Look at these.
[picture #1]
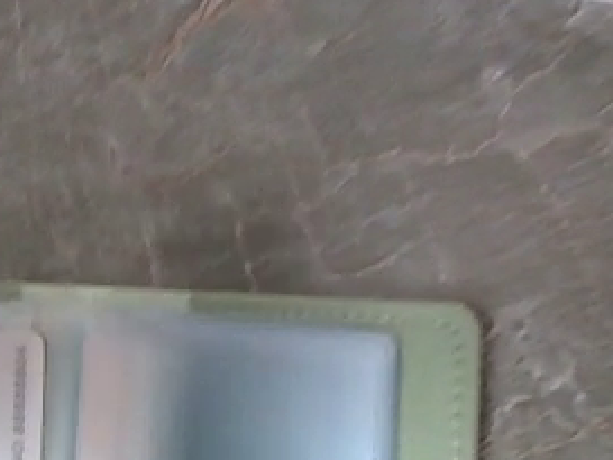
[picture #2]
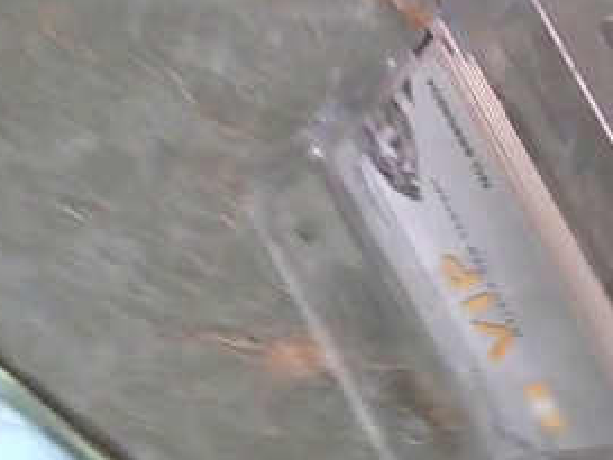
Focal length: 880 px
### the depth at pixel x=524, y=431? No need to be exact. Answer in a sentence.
Measured from the camera, pixel x=524, y=431 is 200mm away.

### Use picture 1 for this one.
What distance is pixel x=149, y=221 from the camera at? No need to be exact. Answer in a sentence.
Pixel x=149, y=221 sits 184mm from the camera.

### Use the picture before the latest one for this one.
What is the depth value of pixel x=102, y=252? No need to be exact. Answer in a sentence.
The depth of pixel x=102, y=252 is 189mm.

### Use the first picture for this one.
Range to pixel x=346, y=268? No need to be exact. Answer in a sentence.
Looking through the camera, pixel x=346, y=268 is about 165mm away.

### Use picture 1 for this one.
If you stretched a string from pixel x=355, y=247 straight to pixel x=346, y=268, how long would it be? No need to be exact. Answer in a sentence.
distance from pixel x=355, y=247 to pixel x=346, y=268 is roughly 4mm

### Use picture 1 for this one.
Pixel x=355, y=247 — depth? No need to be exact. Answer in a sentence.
Looking through the camera, pixel x=355, y=247 is about 164mm away.

